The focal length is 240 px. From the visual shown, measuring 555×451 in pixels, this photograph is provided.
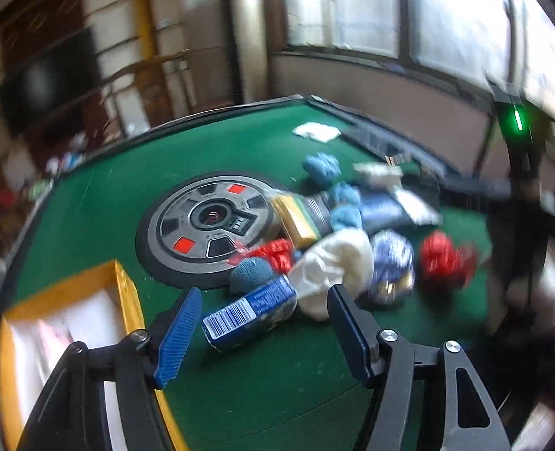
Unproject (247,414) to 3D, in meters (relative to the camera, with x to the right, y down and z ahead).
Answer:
(-0.021, 0.146, 0.139)

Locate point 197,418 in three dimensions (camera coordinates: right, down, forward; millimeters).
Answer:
(-61, 153, 133)

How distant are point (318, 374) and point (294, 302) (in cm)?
6.8

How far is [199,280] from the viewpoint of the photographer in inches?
9.14

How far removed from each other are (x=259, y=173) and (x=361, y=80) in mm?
1268

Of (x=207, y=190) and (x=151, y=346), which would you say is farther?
(x=207, y=190)

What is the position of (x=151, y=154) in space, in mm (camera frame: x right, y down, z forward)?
(-286, -163, 469)

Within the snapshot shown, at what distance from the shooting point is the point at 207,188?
0.350 meters

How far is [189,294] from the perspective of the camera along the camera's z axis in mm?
101

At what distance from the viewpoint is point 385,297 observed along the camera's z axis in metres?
0.196

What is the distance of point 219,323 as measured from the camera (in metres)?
0.146

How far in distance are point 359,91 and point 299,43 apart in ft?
3.113

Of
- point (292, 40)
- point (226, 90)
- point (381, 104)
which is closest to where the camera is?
point (381, 104)

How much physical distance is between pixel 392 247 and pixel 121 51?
252.0cm

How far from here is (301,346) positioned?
18.2 cm

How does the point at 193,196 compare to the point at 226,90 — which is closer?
the point at 193,196

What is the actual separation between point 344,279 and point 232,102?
2228mm

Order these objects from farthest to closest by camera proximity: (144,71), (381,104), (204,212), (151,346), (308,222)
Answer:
(381,104), (144,71), (204,212), (308,222), (151,346)

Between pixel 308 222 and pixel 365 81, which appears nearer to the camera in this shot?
pixel 308 222

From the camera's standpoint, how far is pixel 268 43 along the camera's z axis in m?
1.707

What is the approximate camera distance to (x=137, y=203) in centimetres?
33.6

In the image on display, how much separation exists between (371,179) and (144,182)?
0.379m

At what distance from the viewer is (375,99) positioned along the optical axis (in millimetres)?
1184
